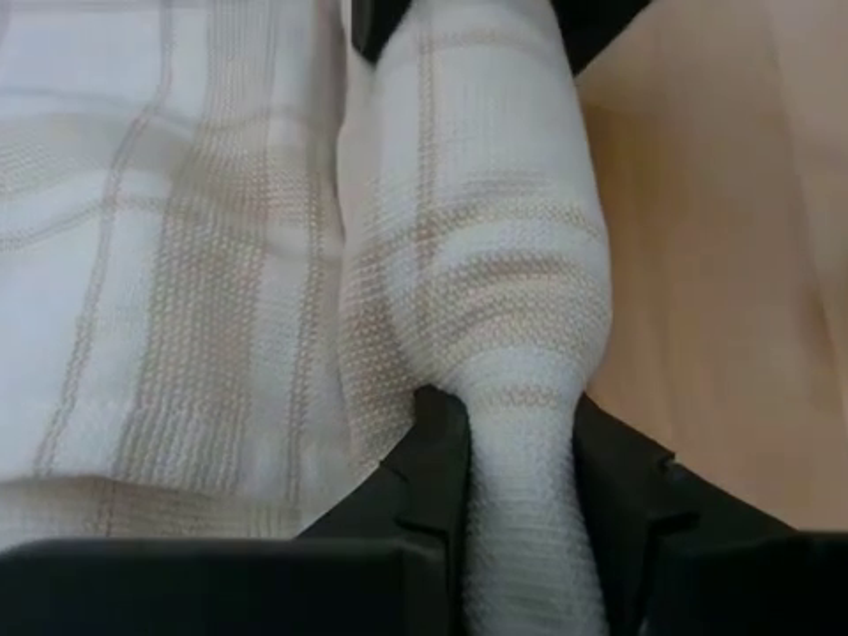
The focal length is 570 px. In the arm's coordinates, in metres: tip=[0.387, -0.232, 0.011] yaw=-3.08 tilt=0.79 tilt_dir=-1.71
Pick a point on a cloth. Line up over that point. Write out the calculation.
Cloth: pixel (488, 265)
Going straight down, the gripper lands at: (503, 423)
Gap right in the picture ≈ -0.009 m
Gap up in the picture ≈ 0.020 m
Picture right, in the arm's axes = (cos(yaw), sin(yaw)) = (cos(-3.08), sin(-3.08)) = (-0.998, -0.062)
Picture up, in the arm's axes = (-sin(yaw), cos(yaw)) = (0.062, -0.998)
Move = gap right · picture right + gap up · picture up = -0.009 · (-0.998, -0.062) + 0.020 · (0.062, -0.998) = (0.010, -0.019) m
New position = tip + move = (0.387, -0.232) + (0.010, -0.019) = (0.397, -0.251) m
Distance to move = √(0.010² + (-0.019)²) = 0.021 m
Lined up already (within 0.02 m)? 0.021 ≥ 0.02, so no
